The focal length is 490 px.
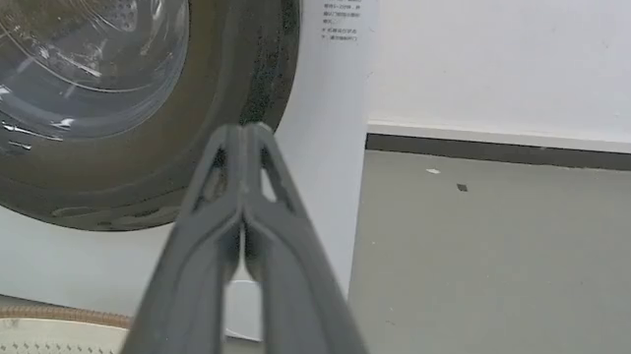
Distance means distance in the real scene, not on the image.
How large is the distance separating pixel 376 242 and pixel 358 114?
0.450 meters

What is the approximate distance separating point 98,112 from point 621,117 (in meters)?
0.925

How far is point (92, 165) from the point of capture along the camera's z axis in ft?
1.545

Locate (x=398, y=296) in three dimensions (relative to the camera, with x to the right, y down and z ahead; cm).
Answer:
(11.7, 17.4, 76.9)

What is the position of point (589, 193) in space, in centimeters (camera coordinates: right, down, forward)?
(49.7, 2.5, 98.5)

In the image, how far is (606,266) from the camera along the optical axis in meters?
0.841

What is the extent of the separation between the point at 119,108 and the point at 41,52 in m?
0.106

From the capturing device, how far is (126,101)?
1.600ft

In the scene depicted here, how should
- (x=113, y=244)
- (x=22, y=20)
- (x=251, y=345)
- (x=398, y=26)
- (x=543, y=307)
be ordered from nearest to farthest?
(x=22, y=20) < (x=113, y=244) < (x=251, y=345) < (x=543, y=307) < (x=398, y=26)

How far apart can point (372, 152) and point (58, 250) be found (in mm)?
662

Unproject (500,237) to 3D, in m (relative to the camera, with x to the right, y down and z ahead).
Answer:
(0.301, 0.097, 0.879)

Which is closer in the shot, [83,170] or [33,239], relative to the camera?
[83,170]

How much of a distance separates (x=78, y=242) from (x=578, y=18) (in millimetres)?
868

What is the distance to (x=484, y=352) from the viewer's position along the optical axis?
706 mm

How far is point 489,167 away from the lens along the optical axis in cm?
103.0

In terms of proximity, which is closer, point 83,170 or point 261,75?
point 261,75

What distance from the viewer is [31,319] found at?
1.683ft

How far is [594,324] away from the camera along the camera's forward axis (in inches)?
29.54

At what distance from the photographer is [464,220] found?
0.909m

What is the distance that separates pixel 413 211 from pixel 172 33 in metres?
0.598

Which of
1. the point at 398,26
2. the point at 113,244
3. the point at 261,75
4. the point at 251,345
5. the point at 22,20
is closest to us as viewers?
the point at 261,75

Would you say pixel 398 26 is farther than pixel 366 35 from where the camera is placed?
Yes

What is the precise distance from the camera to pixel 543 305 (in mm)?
773
